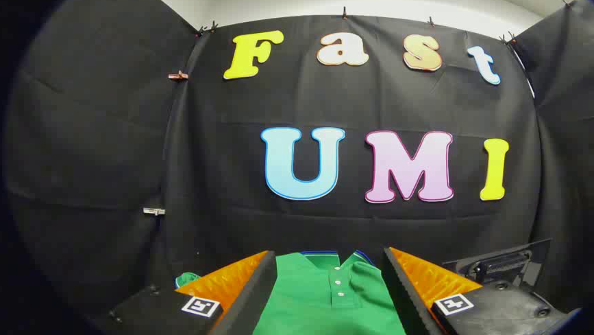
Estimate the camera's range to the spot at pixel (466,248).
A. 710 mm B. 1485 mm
A. 710 mm
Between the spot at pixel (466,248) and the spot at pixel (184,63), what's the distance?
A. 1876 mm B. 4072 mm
A. 1876 mm
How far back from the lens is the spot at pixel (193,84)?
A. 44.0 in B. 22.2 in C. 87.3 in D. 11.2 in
A. 44.0 in
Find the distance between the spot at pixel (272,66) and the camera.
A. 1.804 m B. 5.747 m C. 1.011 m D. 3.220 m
C. 1.011 m
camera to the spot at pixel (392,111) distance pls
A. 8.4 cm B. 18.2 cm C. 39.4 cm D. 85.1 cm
D. 85.1 cm
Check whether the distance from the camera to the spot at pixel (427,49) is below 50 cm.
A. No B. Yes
A. No
